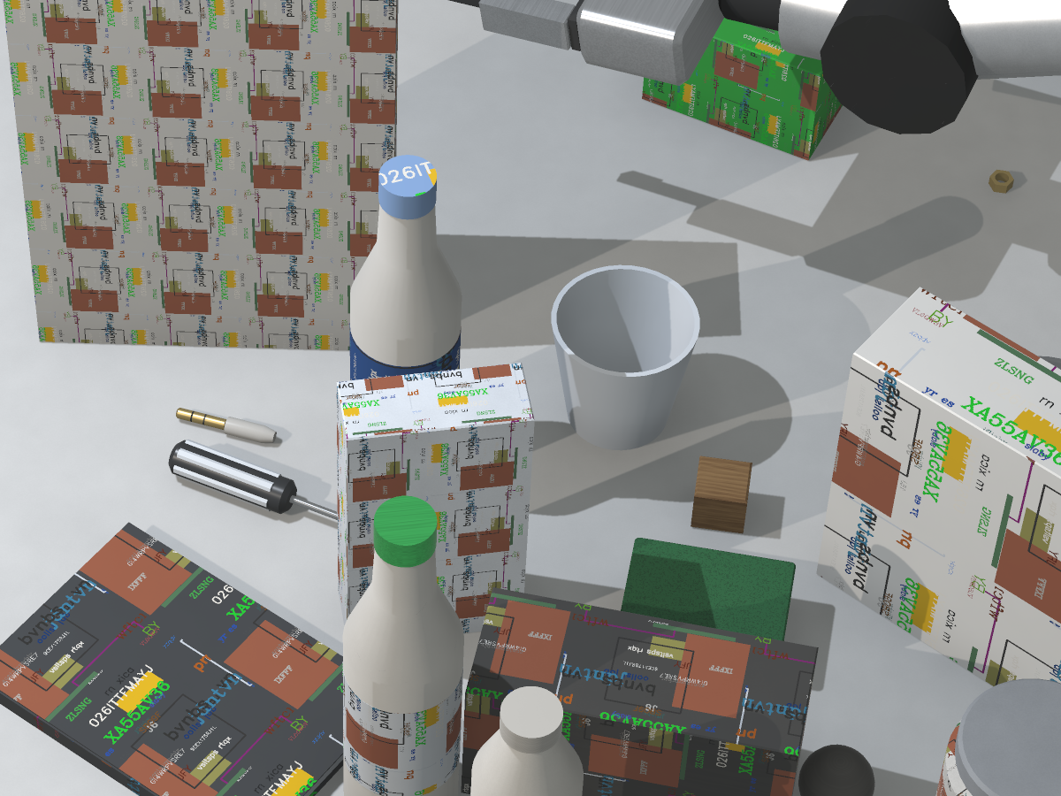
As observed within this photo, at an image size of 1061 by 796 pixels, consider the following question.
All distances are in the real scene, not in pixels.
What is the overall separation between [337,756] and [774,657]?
0.237 m

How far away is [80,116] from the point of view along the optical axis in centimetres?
186.6

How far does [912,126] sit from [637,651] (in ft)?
1.085

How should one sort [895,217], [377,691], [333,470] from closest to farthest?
[377,691] < [333,470] < [895,217]

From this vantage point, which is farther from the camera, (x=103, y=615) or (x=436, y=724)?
(x=103, y=615)

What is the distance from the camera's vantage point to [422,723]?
5.639 feet

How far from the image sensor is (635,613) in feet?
6.090

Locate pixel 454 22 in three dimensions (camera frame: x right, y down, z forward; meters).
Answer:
(-0.048, -0.238, 2.193)

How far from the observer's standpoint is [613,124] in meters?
2.140

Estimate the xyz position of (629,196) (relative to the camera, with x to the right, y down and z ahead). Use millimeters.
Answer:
(60, -122, 2101)

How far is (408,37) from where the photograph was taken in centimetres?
218.3

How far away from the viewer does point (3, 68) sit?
2151mm

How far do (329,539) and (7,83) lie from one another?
0.410 meters

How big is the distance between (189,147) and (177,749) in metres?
0.328

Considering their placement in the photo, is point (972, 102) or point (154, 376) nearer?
point (154, 376)

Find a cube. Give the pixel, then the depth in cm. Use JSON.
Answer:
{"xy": [721, 494], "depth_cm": 191.6}

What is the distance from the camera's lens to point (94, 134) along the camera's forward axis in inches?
73.89

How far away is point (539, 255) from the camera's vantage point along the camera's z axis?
2067 mm

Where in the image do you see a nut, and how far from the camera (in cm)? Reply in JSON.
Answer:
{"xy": [1002, 177], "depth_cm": 211.9}
